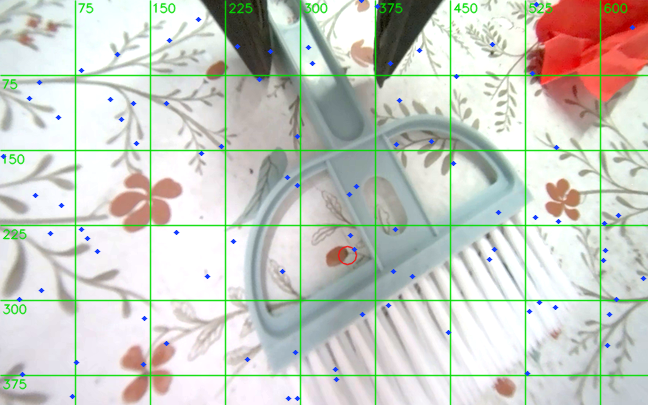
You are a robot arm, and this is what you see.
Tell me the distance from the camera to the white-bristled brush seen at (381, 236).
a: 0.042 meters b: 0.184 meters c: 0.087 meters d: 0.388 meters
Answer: c: 0.087 meters
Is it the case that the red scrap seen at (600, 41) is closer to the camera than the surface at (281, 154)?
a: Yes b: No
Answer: b: No
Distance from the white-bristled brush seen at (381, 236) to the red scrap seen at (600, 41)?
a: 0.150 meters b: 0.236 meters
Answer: a: 0.150 meters
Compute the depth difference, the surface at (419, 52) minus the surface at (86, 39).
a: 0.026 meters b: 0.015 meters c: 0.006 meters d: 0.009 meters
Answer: a: 0.026 meters
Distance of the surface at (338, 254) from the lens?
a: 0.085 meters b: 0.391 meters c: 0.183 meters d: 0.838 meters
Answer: a: 0.085 meters
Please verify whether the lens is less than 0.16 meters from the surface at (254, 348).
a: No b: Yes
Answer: b: Yes
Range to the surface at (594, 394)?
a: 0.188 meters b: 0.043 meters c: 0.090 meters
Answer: c: 0.090 meters
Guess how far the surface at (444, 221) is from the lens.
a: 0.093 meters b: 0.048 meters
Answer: a: 0.093 meters
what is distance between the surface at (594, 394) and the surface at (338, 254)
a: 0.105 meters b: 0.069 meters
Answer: a: 0.105 meters
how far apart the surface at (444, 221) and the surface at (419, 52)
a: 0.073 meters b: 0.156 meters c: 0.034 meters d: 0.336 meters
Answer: a: 0.073 meters
